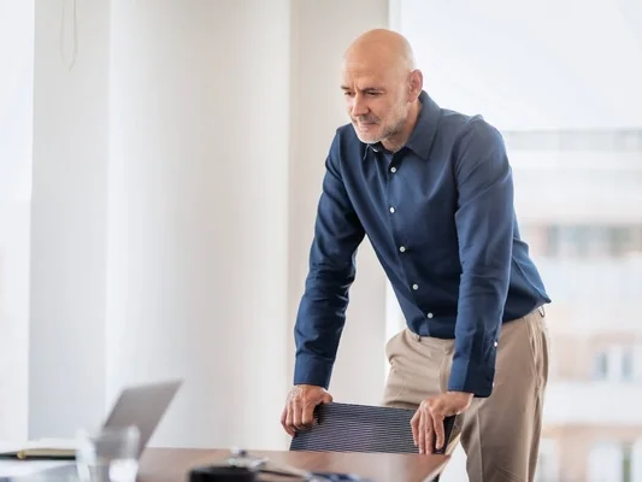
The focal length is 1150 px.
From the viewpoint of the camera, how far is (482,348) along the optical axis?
2.56 metres

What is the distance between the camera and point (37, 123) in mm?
3524

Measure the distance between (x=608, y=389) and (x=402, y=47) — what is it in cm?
159

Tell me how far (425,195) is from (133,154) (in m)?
1.27

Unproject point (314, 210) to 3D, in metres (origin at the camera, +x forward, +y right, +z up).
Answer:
(3.91, -0.02, 0.10)

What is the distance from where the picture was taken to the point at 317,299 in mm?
2893

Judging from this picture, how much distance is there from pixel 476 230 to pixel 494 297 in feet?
0.55

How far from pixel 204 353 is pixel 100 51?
1.06 meters

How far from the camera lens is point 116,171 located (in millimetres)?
3758

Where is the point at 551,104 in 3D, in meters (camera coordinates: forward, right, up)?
(3.78, 0.75, 0.45)

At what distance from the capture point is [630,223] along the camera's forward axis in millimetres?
3788

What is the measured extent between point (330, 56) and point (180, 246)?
32.6 inches

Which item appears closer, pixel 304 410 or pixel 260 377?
pixel 304 410

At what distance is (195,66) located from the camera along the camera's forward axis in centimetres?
369

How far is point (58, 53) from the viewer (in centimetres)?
361

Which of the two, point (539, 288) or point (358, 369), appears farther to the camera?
point (358, 369)

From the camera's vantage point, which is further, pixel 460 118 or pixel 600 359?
pixel 600 359

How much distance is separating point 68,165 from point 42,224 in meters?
0.22

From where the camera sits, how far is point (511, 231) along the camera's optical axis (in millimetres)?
2684

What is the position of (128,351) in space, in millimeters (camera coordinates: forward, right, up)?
(3739, -626, -358)

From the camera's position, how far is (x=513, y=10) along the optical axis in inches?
150
